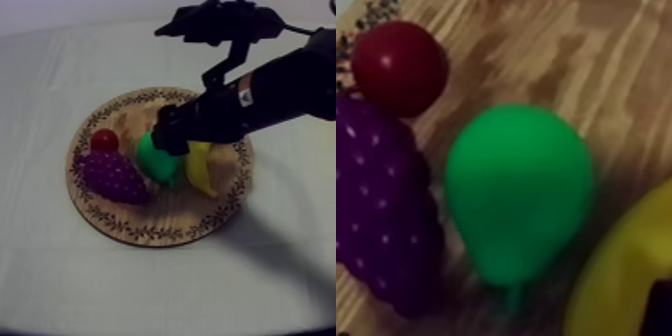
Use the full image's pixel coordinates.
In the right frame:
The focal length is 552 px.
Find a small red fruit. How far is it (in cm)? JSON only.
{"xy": [398, 68], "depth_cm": 27.2}
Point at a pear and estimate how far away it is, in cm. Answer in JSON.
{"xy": [520, 191], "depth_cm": 23.4}
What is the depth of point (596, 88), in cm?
28.1
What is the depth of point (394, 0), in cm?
31.4
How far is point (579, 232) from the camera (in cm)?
26.7
